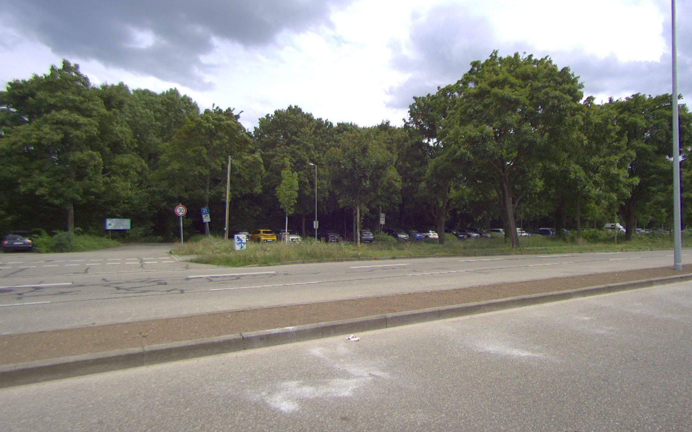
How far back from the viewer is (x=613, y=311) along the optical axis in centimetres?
639

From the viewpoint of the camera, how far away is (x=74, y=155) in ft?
92.7

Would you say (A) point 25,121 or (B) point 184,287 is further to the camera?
(A) point 25,121

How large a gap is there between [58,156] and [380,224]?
1408 inches

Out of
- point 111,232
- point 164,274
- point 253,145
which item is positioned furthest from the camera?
point 253,145

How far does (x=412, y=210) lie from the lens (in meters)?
54.2

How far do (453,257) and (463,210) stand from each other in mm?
40747

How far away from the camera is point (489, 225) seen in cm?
6649

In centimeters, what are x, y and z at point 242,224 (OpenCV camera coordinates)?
(-1141, 88, 4288)

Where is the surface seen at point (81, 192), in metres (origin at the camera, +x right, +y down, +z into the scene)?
(-20.41, -1.73, 30.16)

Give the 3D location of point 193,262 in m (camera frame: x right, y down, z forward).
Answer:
(-6.55, 1.92, 16.66)

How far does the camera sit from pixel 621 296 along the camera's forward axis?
24.9 feet

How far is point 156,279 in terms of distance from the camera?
10.8 meters

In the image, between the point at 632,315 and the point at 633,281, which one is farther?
the point at 633,281

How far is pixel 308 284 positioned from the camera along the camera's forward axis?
954 centimetres

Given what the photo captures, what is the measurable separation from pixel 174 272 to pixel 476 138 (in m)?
16.7

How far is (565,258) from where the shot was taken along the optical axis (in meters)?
16.4

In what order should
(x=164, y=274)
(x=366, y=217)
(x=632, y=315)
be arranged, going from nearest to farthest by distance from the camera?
(x=632, y=315) < (x=164, y=274) < (x=366, y=217)

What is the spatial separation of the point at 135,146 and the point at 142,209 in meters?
10.1

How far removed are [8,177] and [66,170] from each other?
223 inches

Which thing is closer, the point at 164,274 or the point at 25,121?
the point at 164,274

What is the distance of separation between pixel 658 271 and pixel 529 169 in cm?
1762

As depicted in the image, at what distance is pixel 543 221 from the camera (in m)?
70.8
